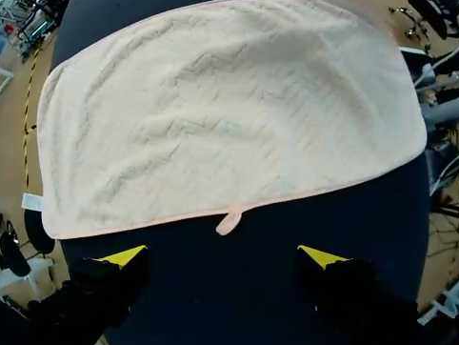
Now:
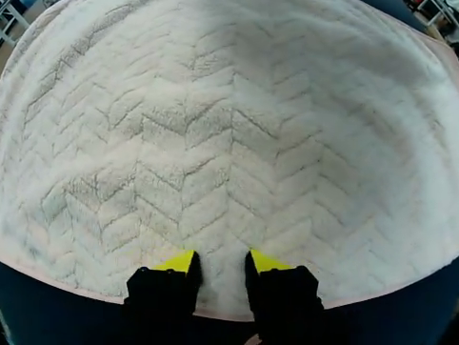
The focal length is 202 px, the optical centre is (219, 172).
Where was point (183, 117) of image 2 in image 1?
[162, 128]
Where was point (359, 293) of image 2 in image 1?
[276, 193]
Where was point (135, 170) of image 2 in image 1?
[149, 156]
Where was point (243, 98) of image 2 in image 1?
[185, 111]
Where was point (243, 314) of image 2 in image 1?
[211, 210]
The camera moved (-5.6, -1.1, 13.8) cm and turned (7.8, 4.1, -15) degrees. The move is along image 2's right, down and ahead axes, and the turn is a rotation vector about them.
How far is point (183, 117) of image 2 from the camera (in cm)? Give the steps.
Same point in image 1: (162, 128)
Lens distortion: small
Corrected for the turn = (162, 128) rotated by (-7.8, -4.1, 15) degrees = (158, 140)
Shift in x = 158 - 183 = -25 px
Pixels from centre = 158 - 219 = -61 px
Depth = (focal length * move right - pixels from centre * move ahead) / shift = (202 * (-5.6) - (-61) * 13.8) / (-25) = (-1131.2 - (-841.8)) / (-25) = -289.4 / (-25) = 11.6 cm
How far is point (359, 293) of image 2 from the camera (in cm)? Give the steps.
Same point in image 1: (276, 193)
Lens distortion: too large to triangulate
Depth ≈ 9.4 cm
